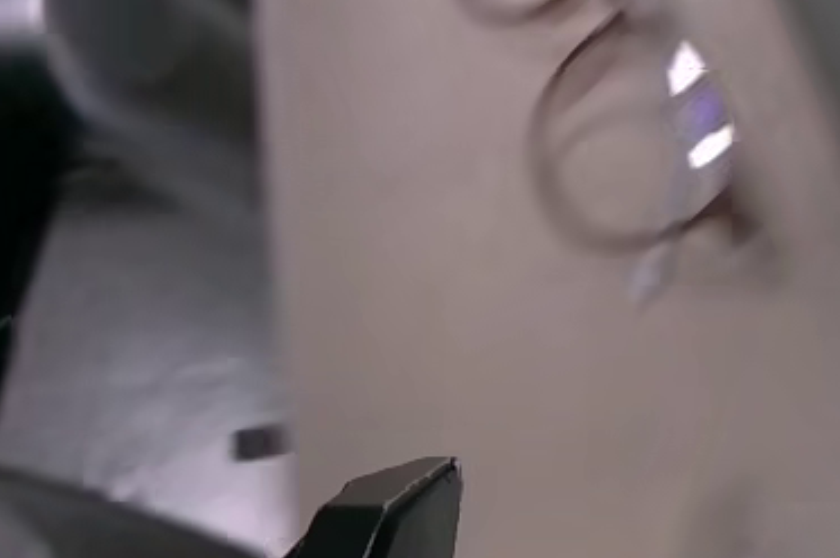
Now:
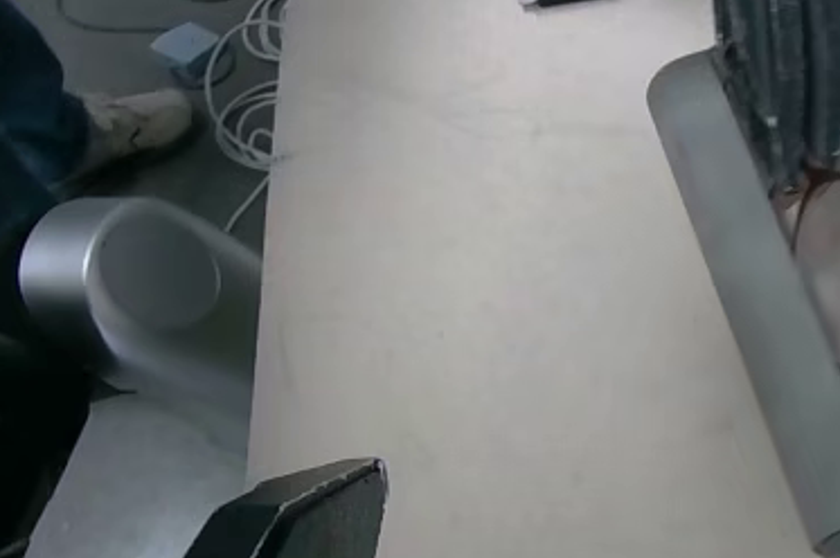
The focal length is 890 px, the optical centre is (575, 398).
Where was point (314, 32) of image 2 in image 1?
out of view
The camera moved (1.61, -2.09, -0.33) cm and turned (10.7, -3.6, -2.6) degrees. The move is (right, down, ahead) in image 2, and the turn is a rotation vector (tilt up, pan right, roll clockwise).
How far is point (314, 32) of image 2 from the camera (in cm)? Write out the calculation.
Match in image 1: out of view, so can't triangulate
Estimated depth: about 30.1 cm
